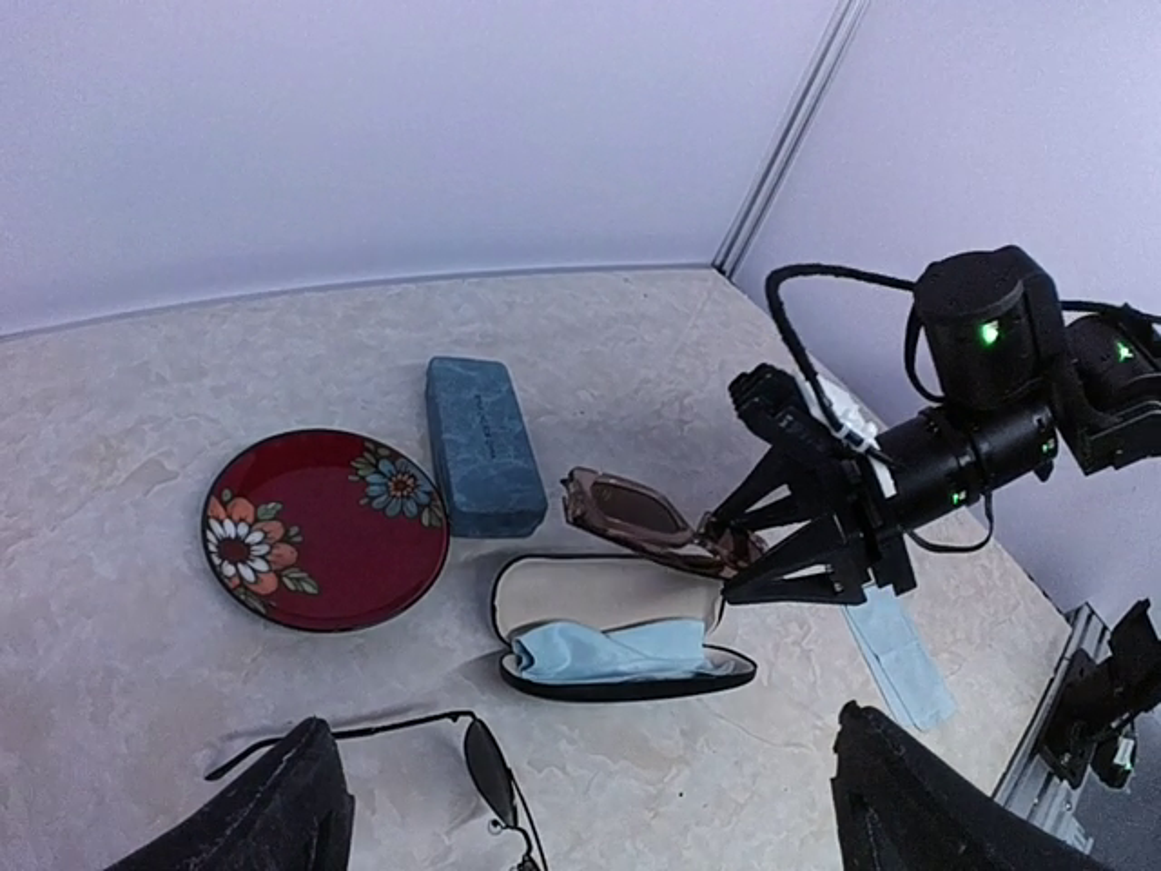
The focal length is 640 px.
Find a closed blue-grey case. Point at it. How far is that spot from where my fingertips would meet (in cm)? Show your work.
Where the fingertips would meet: at (590, 754), depth ≈ 9.4 cm
Closed blue-grey case: at (483, 445), depth ≈ 44.9 cm
Forward = object depth - fingertip depth = 44.9 - 9.4 = 35.5 cm
Right of the fingertips ≈ -7.1 cm
Down from the fingertips ≈ -4.5 cm
Straight-line distance = √(forward² + right² + down²) = √(35.5² + (-7.1)² + (-4.5)²) = 36.5 cm
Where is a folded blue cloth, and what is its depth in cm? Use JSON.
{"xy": [608, 648], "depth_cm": 37.4}
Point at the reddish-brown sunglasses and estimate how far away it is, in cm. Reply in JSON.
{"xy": [635, 512], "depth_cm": 32.4}
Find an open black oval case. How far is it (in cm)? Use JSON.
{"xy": [545, 585], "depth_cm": 40.1}
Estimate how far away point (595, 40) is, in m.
0.57
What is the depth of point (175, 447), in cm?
39.1
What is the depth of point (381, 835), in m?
0.27
